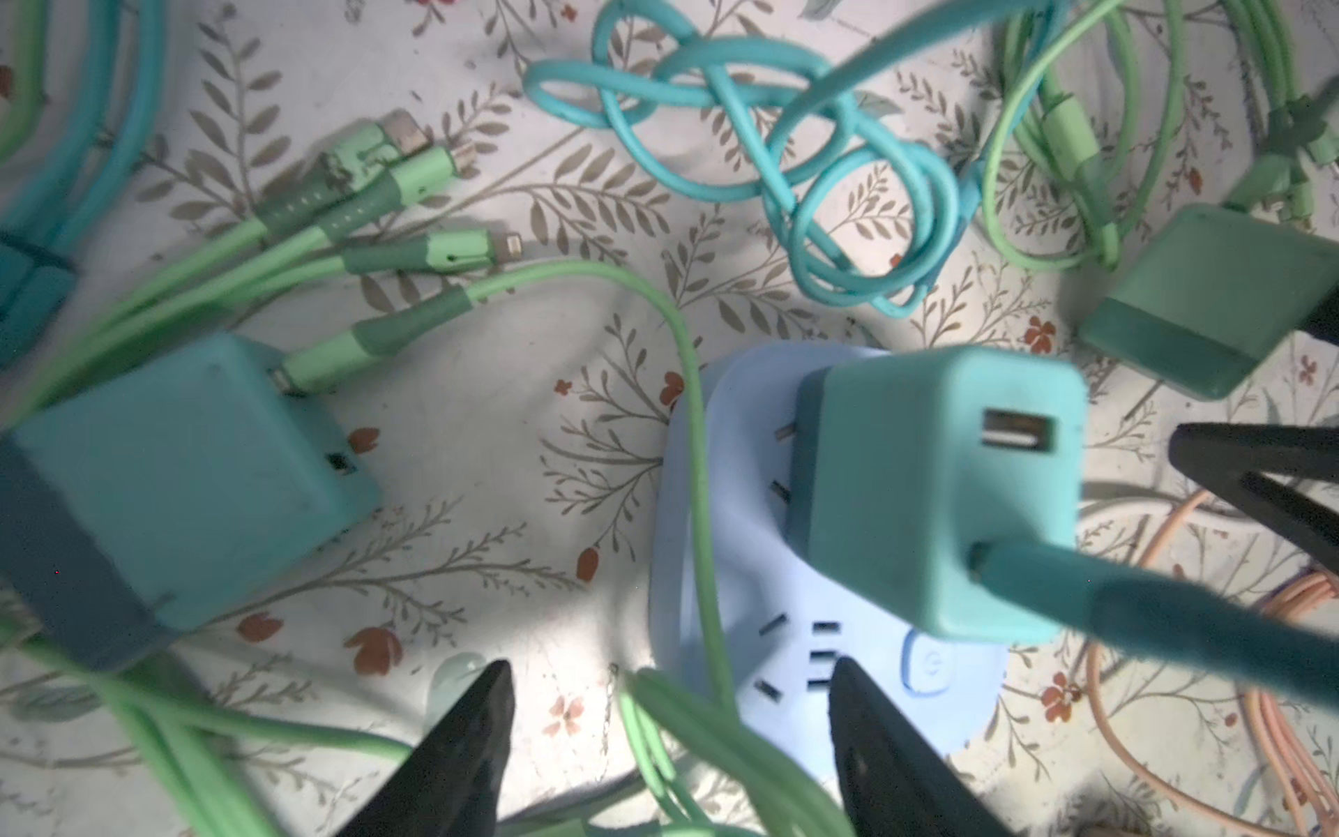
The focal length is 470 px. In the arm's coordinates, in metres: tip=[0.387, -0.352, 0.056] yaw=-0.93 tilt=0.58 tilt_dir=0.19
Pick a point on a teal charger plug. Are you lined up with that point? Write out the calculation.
Teal charger plug: at (936, 463)
Where the gripper would land: (628, 623)
Error right in the picture: about 0.028 m
Error up in the picture: about 0.044 m
Picture right, in the arm's axes = (cos(yaw), sin(yaw)) = (cos(-0.93), sin(-0.93)) = (0.598, -0.802)
Picture up, in the arm's axes = (-sin(yaw), cos(yaw)) = (0.802, 0.598)
Move = error right * picture right + error up * picture up = 0.028 * (0.598, -0.802) + 0.044 * (0.802, 0.598) = (0.052, 0.004) m
Goal = tip + move = (0.387, -0.352) + (0.052, 0.004) = (0.439, -0.348) m
Distance to move = sqrt(0.052^2 + 0.004^2) = 0.052 m
Lined up (within 0.02 m)? 0.052 >= 0.02, so no
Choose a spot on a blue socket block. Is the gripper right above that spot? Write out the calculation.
Blue socket block: at (178, 480)
Where the gripper would land: (628, 623)
Error right in the picture: about -0.085 m
Error up in the picture: about 0.041 m
Picture right, in the arm's axes = (cos(yaw), sin(yaw)) = (cos(-0.93), sin(-0.93)) = (0.598, -0.802)
Picture up, in the arm's axes = (-sin(yaw), cos(yaw)) = (0.802, 0.598)
Move = error right * picture right + error up * picture up = -0.085 * (0.598, -0.802) + 0.041 * (0.802, 0.598) = (-0.018, 0.093) m
Goal = tip + move = (0.387, -0.352) + (-0.018, 0.093) = (0.369, -0.259) m
Distance to move = sqrt((-0.018)^2 + 0.093^2) = 0.095 m
Lined up (within 0.02 m)? 0.095 >= 0.02, so no
